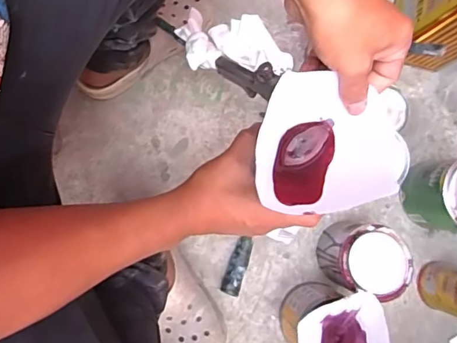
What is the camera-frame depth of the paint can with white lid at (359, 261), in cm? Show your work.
Edge pixels: (317, 261), (413, 261)
Actual size parallel to the image plane ≈ 14.1 cm
Apparent size = 413 − 317 = 96 px
Focal length ≈ 460 px
Depth = focal length × actual size ÷ apparent size = 460 × 14.1 ÷ 96 = 67.6 cm
